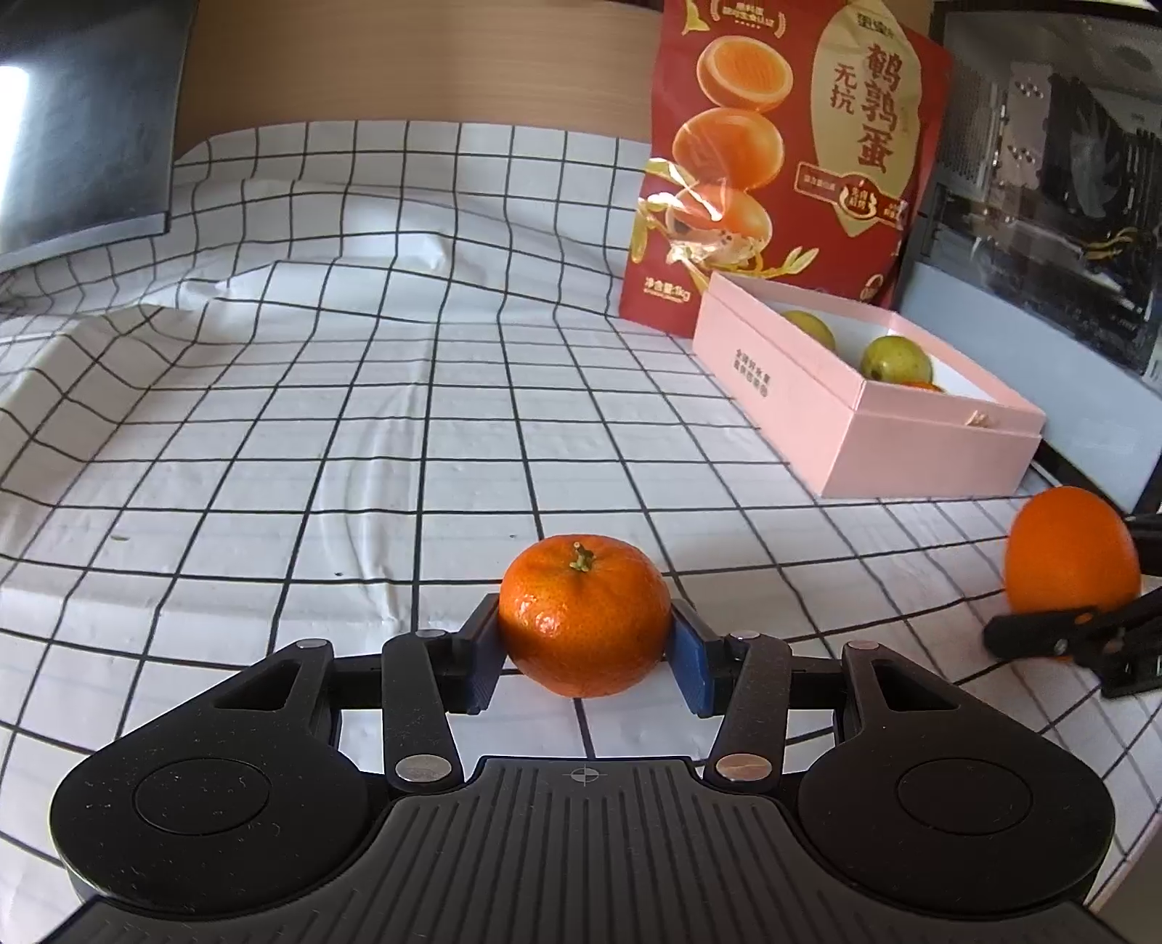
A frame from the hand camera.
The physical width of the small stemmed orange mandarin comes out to 1.7in.
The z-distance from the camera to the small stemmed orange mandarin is 4.9in.
